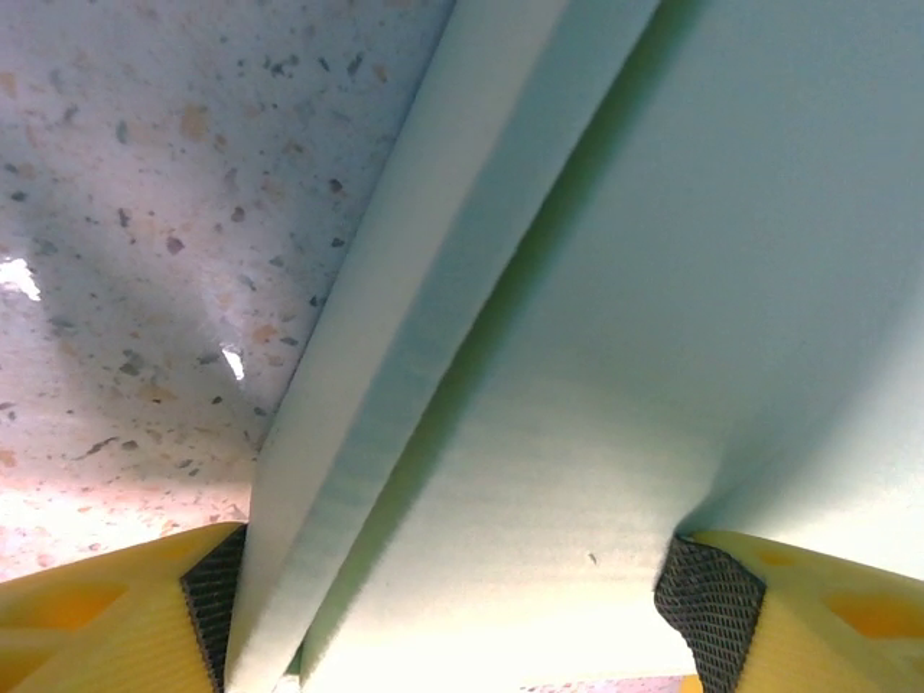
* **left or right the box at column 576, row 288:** right
